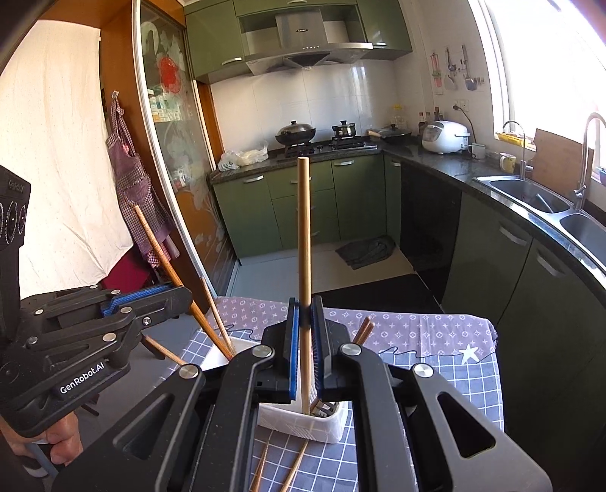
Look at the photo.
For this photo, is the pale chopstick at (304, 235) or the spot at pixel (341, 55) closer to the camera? The pale chopstick at (304, 235)
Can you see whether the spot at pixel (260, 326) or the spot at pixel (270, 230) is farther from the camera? The spot at pixel (270, 230)
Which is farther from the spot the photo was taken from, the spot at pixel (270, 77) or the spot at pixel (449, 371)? The spot at pixel (270, 77)
